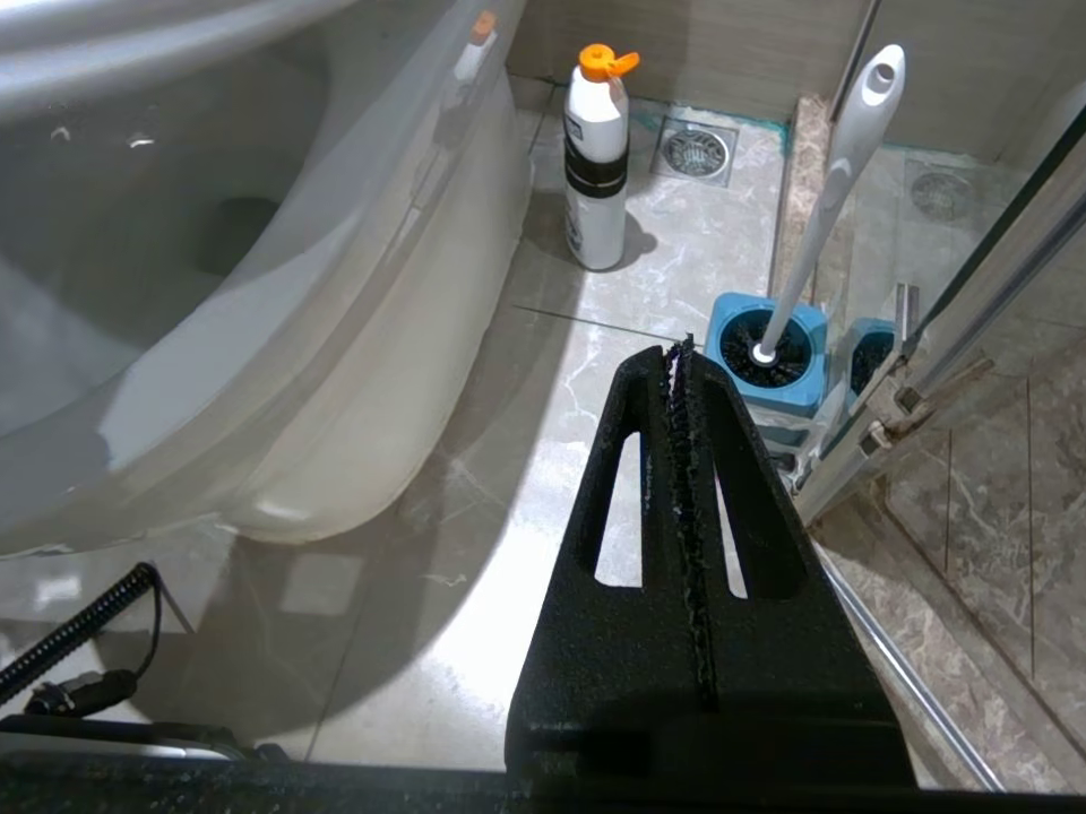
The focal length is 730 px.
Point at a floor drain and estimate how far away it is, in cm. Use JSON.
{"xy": [697, 154], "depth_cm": 86.6}
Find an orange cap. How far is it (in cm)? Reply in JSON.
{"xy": [601, 66], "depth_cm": 58.7}
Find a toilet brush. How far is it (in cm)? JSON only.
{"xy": [767, 331], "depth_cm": 55.2}
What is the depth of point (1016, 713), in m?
0.567
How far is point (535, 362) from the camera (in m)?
0.754
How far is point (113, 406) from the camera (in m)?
0.314
